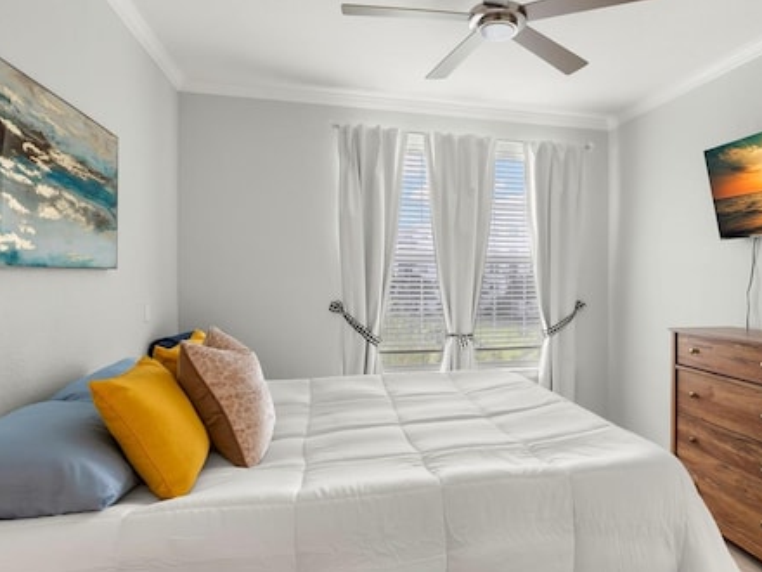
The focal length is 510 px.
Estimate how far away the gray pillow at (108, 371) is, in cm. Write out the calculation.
Edge pixels: (59, 401), (136, 358)
Physical size ≈ 31.5 cm
Size in pixels = √((136 - 59)² + (401 - 358)²) = 88 px
Distance = focal length × physical size / size in pixels = 510 × 31.5 / 88 = 182.6 cm
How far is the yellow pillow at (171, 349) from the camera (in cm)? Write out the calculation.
Edge pixels: (201, 330), (166, 368)
Physical size ≈ 20.7 cm
Size in pixels = √((201 - 166)² + (368 - 330)²) = 52 px
Distance = focal length × physical size / size in pixels = 510 × 20.7 / 52 = 203.0 cm
